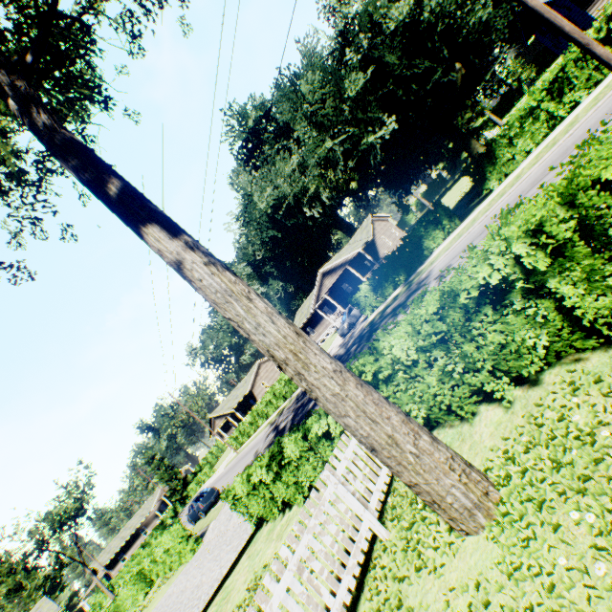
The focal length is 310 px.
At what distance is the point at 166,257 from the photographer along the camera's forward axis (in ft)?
14.7

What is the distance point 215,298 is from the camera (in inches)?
170

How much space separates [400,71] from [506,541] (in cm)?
1849

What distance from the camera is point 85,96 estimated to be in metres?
11.7

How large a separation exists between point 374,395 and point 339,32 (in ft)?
64.5

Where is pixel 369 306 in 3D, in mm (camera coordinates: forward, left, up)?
(24812, -5156, -39)

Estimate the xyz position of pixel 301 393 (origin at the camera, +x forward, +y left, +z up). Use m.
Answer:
(27.92, 0.39, -7.98)

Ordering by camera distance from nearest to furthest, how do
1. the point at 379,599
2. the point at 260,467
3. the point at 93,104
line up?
the point at 379,599
the point at 260,467
the point at 93,104

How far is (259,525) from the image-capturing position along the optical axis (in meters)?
12.3

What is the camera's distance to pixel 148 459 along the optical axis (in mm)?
55031

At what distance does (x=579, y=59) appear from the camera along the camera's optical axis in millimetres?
14469

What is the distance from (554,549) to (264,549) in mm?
9137

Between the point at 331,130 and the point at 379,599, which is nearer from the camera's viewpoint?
the point at 379,599

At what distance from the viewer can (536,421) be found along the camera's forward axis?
14.0ft

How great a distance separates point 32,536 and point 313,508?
166 ft

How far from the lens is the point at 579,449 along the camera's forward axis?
3.56m

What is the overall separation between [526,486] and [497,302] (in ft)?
7.86

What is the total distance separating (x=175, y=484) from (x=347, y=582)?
61.6 metres

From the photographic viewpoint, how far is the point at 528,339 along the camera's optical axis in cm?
443

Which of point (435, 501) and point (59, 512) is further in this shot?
point (59, 512)

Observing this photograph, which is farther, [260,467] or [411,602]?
[260,467]

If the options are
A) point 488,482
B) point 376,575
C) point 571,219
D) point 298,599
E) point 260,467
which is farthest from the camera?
point 260,467

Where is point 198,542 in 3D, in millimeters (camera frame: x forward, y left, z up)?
(18156, 6383, -14043)
